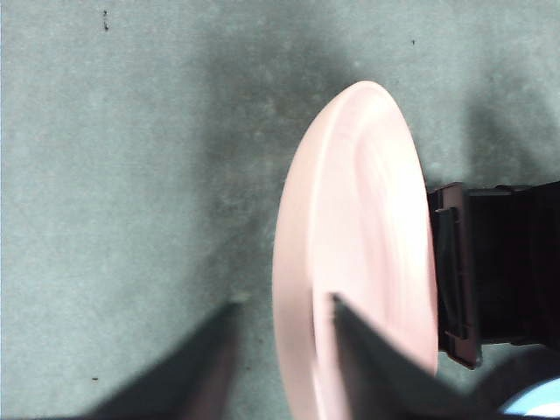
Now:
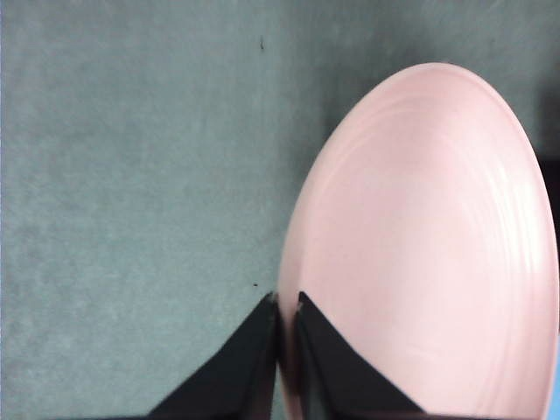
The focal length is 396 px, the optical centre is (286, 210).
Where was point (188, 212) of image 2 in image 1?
out of view
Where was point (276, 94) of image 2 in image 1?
[128, 94]
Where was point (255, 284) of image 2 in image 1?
[94, 380]
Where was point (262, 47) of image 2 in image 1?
[106, 25]
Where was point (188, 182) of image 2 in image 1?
out of view
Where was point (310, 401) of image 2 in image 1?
on the gripper
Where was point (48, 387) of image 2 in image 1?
out of view
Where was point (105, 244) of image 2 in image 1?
out of view
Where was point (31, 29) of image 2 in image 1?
out of view
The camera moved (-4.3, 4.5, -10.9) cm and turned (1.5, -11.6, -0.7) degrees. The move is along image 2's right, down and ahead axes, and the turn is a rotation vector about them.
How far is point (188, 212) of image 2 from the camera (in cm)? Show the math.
Same point in image 1: out of view, so can't triangulate
Estimated depth ≈ 40.6 cm
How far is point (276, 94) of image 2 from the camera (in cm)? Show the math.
Same point in image 1: (128, 94)
Lens distortion: small
Corrected for the turn = (128, 94) rotated by (-1.5, 11.6, 0.7) degrees = (217, 110)
Parallax in x = 217 − 276 = -59 px
Pixels from centre = 217 − 286 = -69 px
Depth = (focal length × move right − pixels from centre × move ahead) / parallax = (396 × (-4.3) − (-69) × (-10.9)) / (-59) = (-1702.8 − 752.1) / (-59) = -2454.9 / (-59) = 41.6 cm
